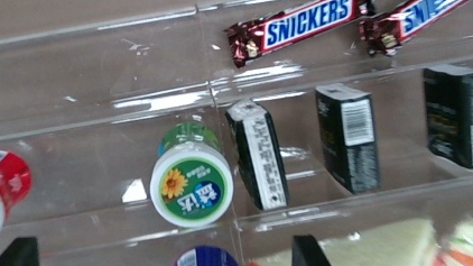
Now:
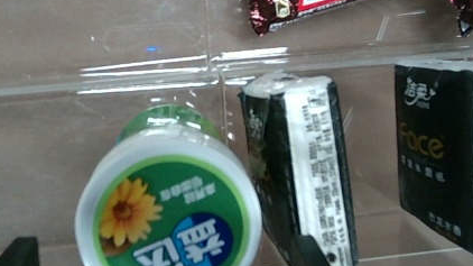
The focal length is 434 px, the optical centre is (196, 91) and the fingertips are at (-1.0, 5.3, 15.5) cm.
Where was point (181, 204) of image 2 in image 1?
[196, 178]
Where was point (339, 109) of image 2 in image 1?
[273, 125]
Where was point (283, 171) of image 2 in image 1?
[246, 157]
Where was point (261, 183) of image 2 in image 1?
[238, 163]
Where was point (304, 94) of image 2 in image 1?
[253, 120]
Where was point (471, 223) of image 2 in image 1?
[347, 176]
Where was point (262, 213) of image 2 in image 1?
[235, 179]
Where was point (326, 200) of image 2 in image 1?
[269, 170]
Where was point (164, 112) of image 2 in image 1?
[184, 129]
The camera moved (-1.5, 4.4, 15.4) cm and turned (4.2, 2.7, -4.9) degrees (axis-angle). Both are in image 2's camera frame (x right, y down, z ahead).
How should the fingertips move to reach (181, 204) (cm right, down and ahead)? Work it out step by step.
Same point in image 1: (196, 178)
Lens distortion: small
Without the rotation = (196, 178) rotated by (-4.2, -2.7, 4.9) degrees = (166, 211)
Disparity in x = 166 - 181 = -15 px
Pixels from centre = 166 - 196 = -30 px
Depth = (focal length × move right - pixels from centre × move ahead) / disparity = (434 × (-1.5) - (-30) × 15.4) / (-15) = (-651 - (-462)) / (-15) = -189 / (-15) = 12.6 cm
Right of the camera = (x - centre x) × depth / focal length = (181 - 196) × 12.6 / 434 = -0.4 cm
Down from the camera = (y - centre y) × depth / focal length = (204 - 91) × 12.6 / 434 = 3.3 cm
Offset = (right, down, depth) - fingertips = (-0.4, 3.3, 12.6) - (-1.0, 5.3, 15.5) = (0.6, -2.0, -2.9) cm
Between the fingers? no
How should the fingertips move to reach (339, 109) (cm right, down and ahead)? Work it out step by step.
Same point in image 1: (273, 125)
Lens distortion: small
Without the rotation = (273, 125) rotated by (-4.2, -2.7, 4.9) degrees = (248, 162)
Disparity in x = 248 - 339 = -91 px
Pixels from centre = 248 - 196 = 52 px
Depth = (focal length × move right - pixels from centre × move ahead) / disparity = (434 × (-1.5) - 52 × 15.4) / (-91) = (-651 - 800.8) / (-91) = -1451.8 / (-91) = 16.0 cm
Right of the camera = (x - centre x) × depth / focal length = (339 - 196) × 16.0 / 434 = 5.3 cm
Down from the camera = (y - centre y) × depth / focal length = (109 - 91) × 16.0 / 434 = 0.7 cm
Offset = (right, down, depth) - fingertips = (5.3, 0.7, 16.0) - (-1.0, 5.3, 15.5) = (6.3, -4.6, 0.5) cm
Between the fingers? no
